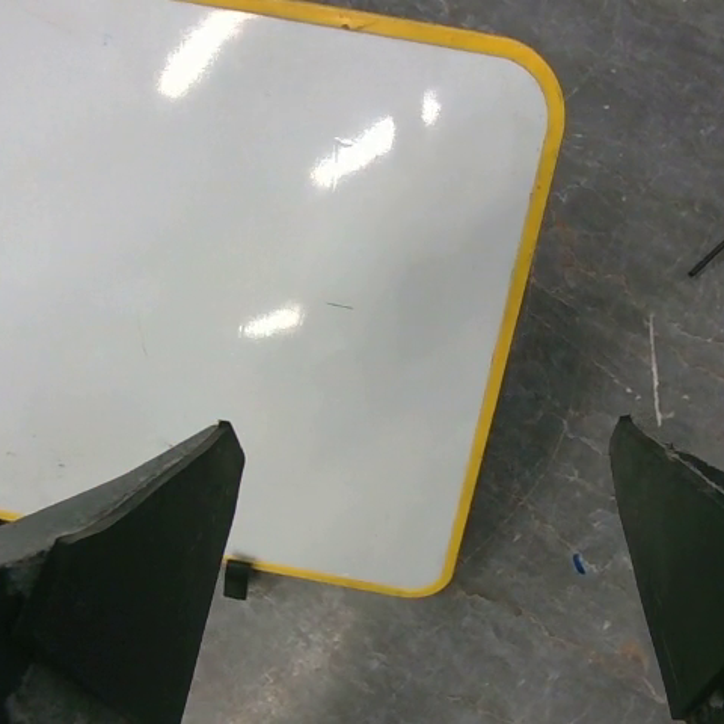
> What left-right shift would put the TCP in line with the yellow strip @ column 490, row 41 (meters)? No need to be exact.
0.02m right
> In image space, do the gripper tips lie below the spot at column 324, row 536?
no
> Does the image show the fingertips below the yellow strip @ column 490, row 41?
yes
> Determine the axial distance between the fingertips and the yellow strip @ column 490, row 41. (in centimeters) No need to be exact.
13cm
